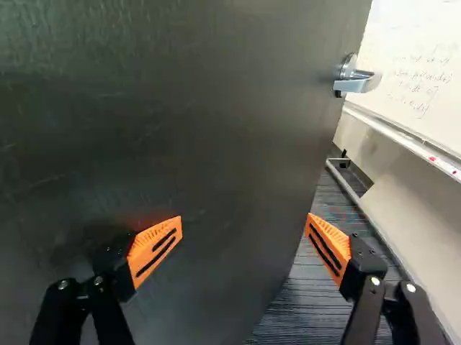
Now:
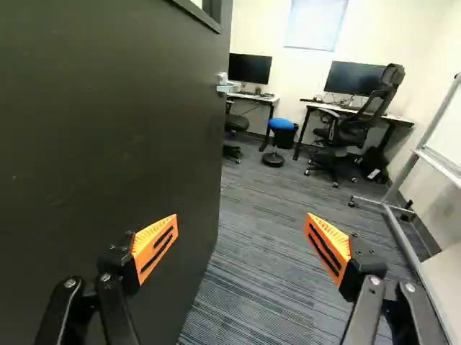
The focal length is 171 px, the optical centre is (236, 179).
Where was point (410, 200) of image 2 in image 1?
[344, 149]
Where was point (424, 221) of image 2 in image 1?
[357, 163]
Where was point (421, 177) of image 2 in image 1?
[348, 127]
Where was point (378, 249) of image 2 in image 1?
[327, 197]
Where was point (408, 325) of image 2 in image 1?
on the gripper
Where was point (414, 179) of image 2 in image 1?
[343, 131]
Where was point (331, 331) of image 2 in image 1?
[303, 276]
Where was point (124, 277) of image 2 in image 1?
on the gripper
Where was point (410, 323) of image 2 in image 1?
on the gripper
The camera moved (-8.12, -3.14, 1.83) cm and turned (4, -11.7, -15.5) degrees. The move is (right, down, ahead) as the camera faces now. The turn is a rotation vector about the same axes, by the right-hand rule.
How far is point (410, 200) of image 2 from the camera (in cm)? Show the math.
In image 1: (344, 149)
Lens distortion: small
With the camera's turn undone = (344, 149) rotated by (-4, 11.7, 15.5) degrees = (403, 197)
Disparity in x = 403 - 410 = -7 px, too small to triangulate
Depth by eye ≈ 168.5 cm
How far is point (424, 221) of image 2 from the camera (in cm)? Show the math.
In image 1: (357, 163)
Lens distortion: too large to triangulate
Depth by eye ≈ 146.2 cm
